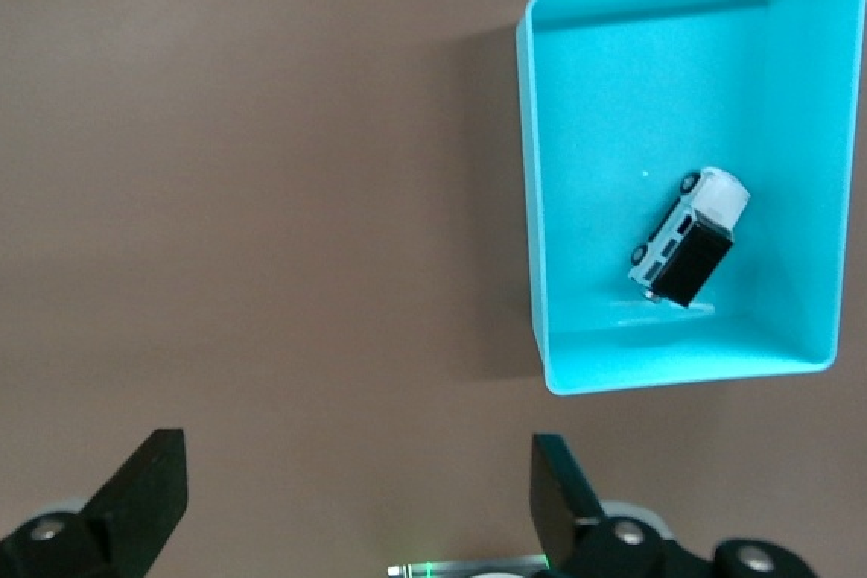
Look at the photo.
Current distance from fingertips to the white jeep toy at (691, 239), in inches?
About 17.2 in from the white jeep toy at (691, 239).
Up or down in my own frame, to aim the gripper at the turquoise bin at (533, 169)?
To aim directly at the turquoise bin at (533, 169), the end effector must shift, in its own frame, up.
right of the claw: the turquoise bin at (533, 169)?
yes
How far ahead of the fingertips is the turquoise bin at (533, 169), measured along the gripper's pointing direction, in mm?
Roughly 309 mm.
